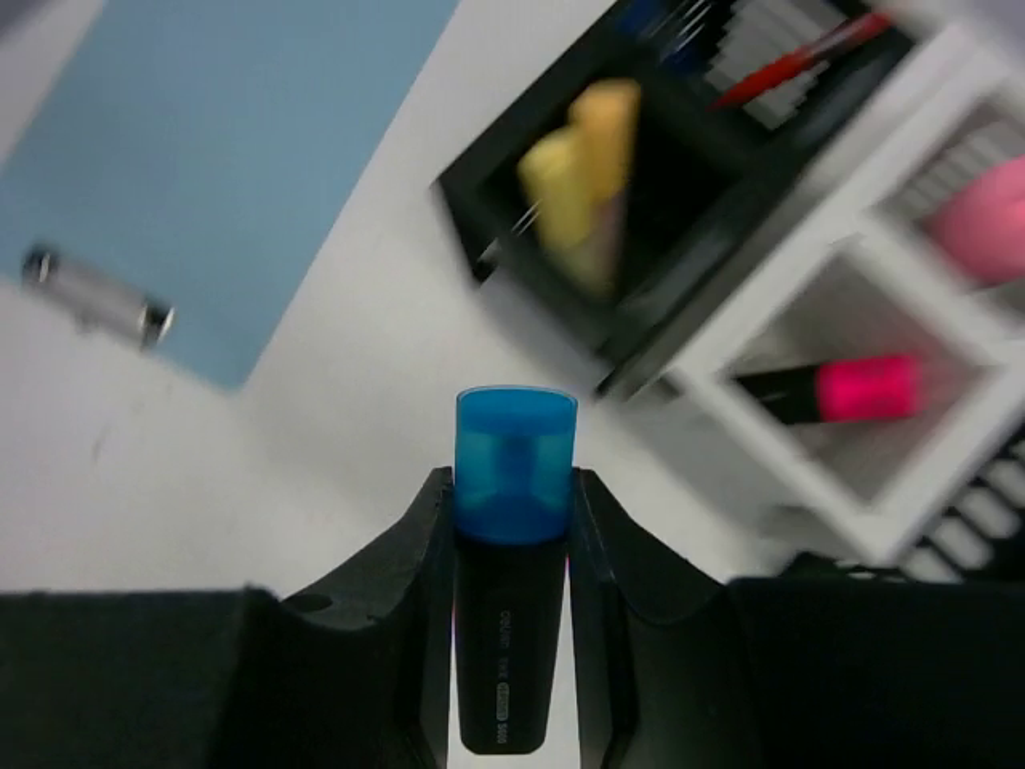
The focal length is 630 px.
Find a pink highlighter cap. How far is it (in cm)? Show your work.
Pixel: (873, 388)
Endpoints: (818, 393), (918, 386)
Apparent span = √((918 − 818)² + (393 − 386)²) = 100 px
Real span ≈ 4.1 cm
Depth = focal length × real span / apparent span = 630 × 4.1 / 100 = 25.8 cm
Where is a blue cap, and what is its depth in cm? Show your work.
Pixel: (514, 431)
Endpoints: (515, 388), (515, 543)
Apparent span = 543 − 388 = 155 px
Real span ≈ 3.3 cm
Depth = focal length × real span / apparent span = 630 × 3.3 / 155 = 13.4 cm
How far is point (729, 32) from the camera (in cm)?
30.8
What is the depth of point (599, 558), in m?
0.092
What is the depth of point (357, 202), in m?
0.388
